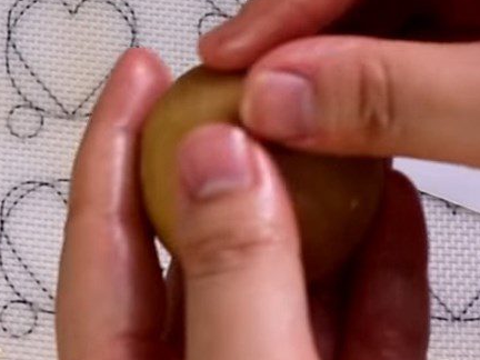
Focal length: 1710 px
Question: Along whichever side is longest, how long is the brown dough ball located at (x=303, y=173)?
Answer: About 4.7 centimetres, I think.

